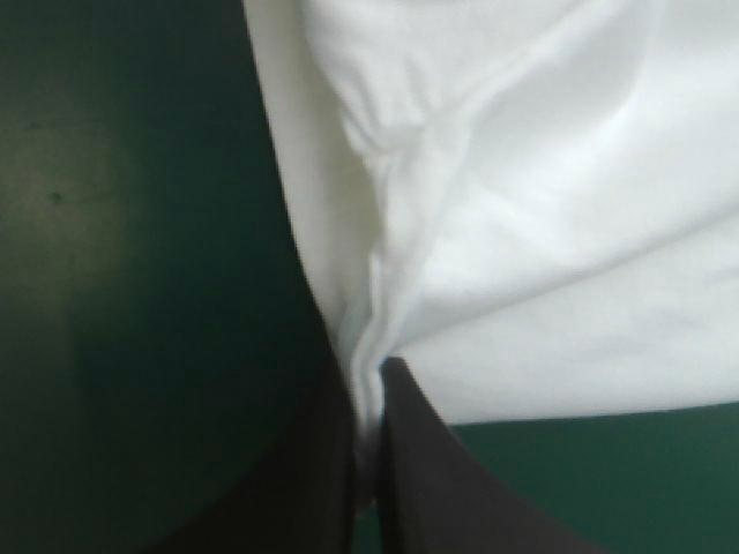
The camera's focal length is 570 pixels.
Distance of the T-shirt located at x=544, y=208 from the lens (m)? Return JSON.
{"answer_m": 0.119}
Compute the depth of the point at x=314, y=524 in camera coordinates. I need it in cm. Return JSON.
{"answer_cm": 6.3}
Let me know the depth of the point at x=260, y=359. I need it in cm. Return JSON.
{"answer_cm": 11.9}
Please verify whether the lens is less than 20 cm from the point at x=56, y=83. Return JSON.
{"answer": true}
